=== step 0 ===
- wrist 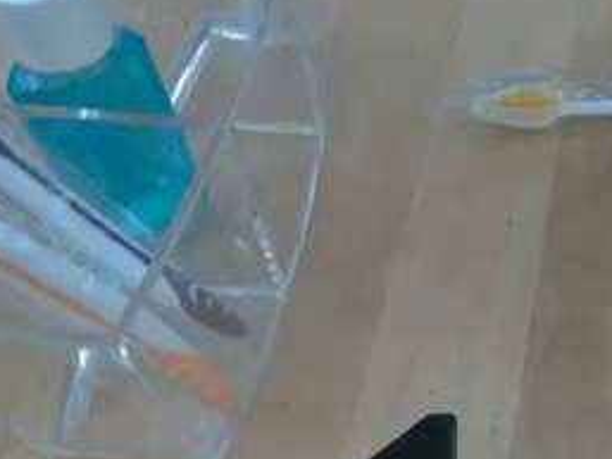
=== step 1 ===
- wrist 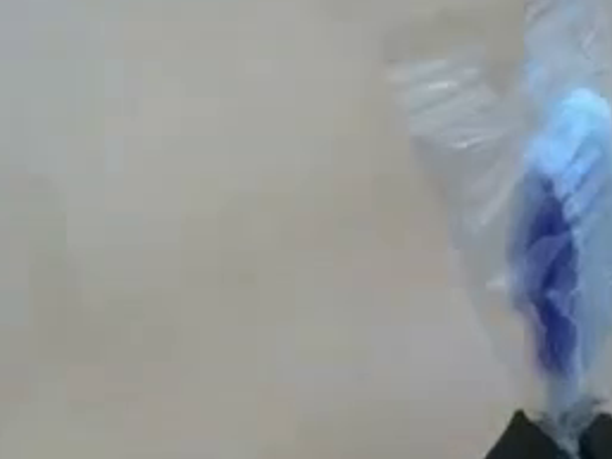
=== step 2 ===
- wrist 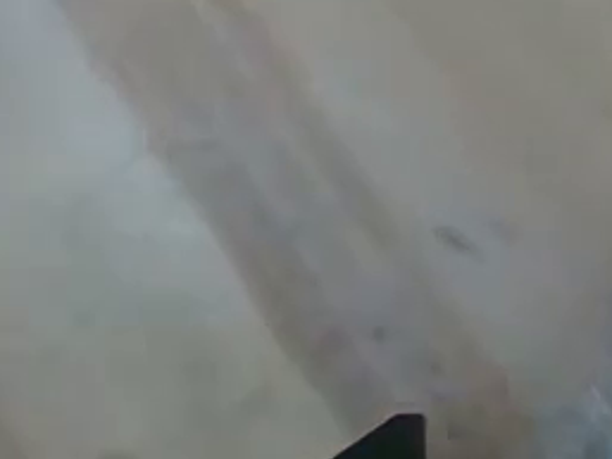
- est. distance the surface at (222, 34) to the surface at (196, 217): 3.3 cm
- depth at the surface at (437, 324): 11.9 cm
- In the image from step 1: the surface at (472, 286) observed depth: 20.9 cm
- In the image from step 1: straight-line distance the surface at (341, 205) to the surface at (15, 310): 8.6 cm
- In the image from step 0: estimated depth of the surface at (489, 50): 30.3 cm
